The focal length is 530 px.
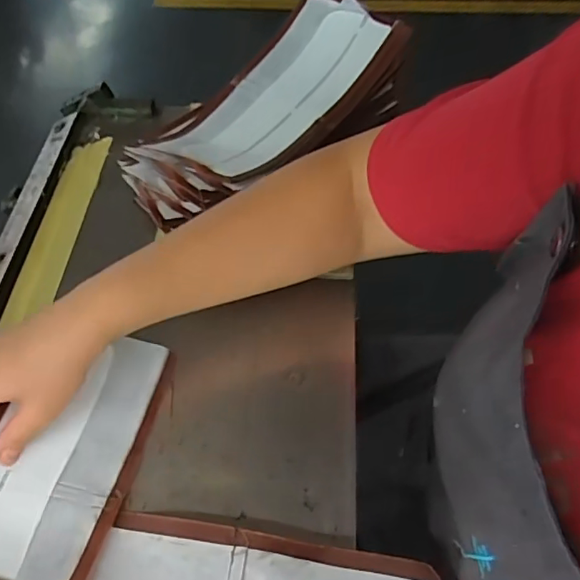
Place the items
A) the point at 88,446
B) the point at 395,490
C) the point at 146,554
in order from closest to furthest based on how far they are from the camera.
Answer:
the point at 146,554
the point at 88,446
the point at 395,490

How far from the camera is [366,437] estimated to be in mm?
532

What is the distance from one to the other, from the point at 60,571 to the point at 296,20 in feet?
1.61

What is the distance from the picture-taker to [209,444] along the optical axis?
34.7cm

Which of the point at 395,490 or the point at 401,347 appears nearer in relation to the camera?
the point at 395,490

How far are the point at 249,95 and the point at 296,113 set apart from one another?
0.167 ft

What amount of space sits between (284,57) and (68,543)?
43.7 centimetres

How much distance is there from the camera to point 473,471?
10.26 inches

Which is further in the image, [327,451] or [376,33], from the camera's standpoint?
[376,33]

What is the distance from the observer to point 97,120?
0.57m

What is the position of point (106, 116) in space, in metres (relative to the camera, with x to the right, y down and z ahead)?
(-0.198, -0.183, 0.568)

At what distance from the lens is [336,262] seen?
379 mm

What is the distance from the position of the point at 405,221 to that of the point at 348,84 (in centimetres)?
20.5

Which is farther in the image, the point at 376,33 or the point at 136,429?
the point at 376,33

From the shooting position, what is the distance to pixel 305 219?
0.36 metres

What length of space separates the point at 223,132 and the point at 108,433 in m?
0.27

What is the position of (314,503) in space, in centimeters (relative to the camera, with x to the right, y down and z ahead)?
(1.4, 13.4, 32.4)

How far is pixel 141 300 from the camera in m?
0.33

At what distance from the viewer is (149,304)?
33.3 cm

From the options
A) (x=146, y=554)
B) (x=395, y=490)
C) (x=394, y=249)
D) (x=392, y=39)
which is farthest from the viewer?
(x=392, y=39)

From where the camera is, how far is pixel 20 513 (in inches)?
12.26

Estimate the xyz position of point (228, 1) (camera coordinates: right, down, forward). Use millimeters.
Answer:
(-307, -1339, 2608)
